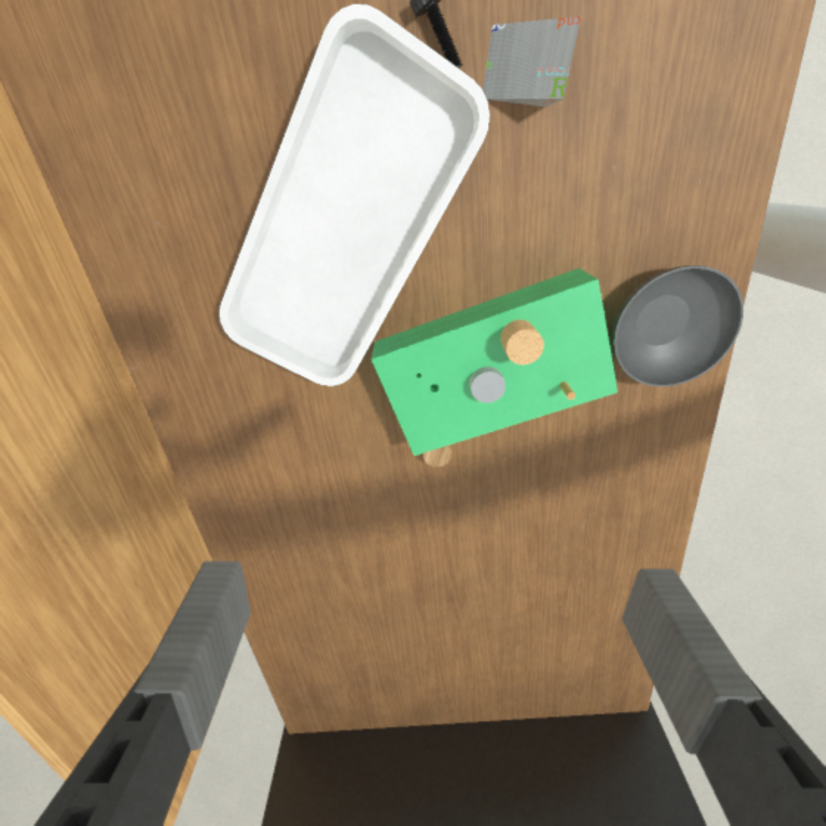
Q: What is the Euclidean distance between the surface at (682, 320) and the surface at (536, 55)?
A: Approx. 0.256 metres
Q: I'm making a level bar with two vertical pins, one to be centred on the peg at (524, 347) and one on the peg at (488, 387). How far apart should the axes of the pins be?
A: Approx. 0.048 metres
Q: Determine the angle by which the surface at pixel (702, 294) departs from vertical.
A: Approx. 62 degrees
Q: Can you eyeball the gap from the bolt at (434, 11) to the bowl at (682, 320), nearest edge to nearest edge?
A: Approx. 0.220 metres
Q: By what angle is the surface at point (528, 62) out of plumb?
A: Approx. 49 degrees
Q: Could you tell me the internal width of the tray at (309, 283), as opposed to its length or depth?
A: Approx. 0.110 metres
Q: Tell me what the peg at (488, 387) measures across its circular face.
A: Approx. 0.030 metres
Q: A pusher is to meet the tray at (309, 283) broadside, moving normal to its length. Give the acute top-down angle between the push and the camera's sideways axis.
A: Approx. 30 degrees
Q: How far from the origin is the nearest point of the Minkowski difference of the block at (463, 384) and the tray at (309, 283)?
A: Approx. 0.006 metres
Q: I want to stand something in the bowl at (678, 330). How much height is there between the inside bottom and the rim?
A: Approx. 0.028 metres
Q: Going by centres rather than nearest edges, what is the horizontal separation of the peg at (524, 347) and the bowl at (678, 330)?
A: Approx. 0.144 metres
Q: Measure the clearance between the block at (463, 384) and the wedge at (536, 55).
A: Approx. 0.127 metres
